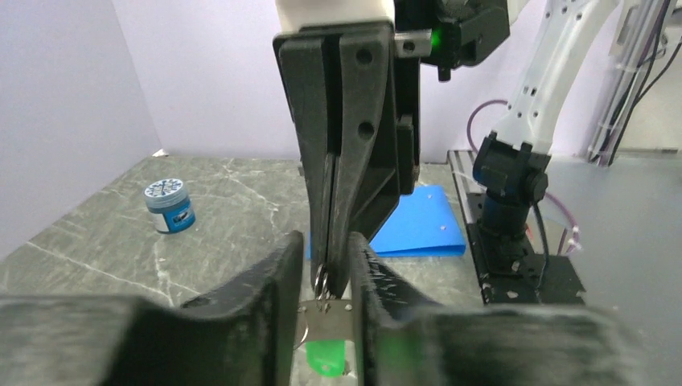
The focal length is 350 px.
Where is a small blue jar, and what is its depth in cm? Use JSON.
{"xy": [166, 196], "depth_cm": 53.8}
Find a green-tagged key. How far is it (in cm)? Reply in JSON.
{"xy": [325, 351], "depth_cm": 15.6}
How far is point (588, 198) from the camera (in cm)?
59.9
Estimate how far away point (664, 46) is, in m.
0.629
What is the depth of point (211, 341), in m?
0.046
